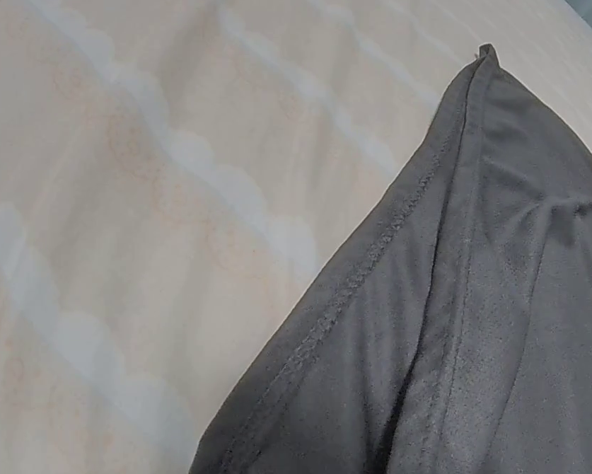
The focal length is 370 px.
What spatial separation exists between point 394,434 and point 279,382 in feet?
0.14

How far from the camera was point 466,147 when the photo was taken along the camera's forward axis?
19.8cm

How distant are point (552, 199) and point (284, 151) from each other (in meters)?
0.17

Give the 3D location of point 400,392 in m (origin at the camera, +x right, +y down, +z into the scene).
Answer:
(0.034, 0.053, 0.115)

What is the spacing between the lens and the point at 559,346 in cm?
14.8

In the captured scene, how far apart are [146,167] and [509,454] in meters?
0.18

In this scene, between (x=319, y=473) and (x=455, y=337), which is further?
(x=455, y=337)

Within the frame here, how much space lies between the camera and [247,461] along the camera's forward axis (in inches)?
3.76

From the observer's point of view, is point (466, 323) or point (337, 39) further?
point (337, 39)

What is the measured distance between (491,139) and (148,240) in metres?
0.20

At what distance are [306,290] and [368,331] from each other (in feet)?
0.09

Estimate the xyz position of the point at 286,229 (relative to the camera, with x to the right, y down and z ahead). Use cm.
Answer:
(-0.4, -0.3, 14.4)

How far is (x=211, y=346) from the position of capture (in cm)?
11.6

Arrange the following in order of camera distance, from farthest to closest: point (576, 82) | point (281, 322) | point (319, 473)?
point (576, 82), point (281, 322), point (319, 473)

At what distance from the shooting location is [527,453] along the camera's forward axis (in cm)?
11.2

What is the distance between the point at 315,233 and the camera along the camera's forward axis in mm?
146

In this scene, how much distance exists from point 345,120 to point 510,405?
0.510 ft

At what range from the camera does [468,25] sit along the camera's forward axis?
1.045ft

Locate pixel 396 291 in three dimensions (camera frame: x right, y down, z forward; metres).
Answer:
(0.039, 0.021, 0.140)

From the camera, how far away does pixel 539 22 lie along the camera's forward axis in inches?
18.71

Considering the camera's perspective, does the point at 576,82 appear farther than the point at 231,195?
Yes

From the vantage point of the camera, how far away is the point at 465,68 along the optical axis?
0.832 ft

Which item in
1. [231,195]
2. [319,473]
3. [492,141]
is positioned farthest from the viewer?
[492,141]
